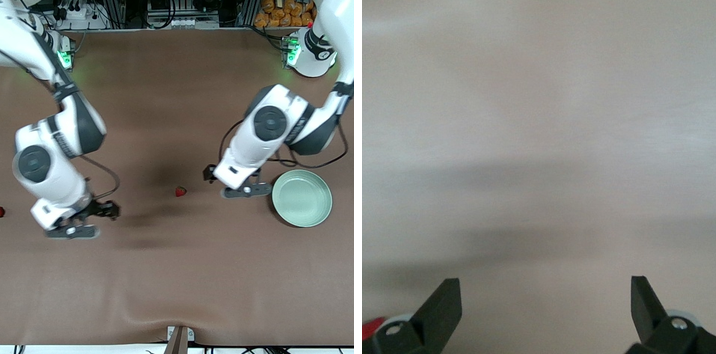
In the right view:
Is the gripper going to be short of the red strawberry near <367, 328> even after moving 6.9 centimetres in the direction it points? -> Yes.
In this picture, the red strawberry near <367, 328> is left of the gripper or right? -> left
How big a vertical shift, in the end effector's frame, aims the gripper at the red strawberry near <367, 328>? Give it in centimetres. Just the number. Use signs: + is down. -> 14
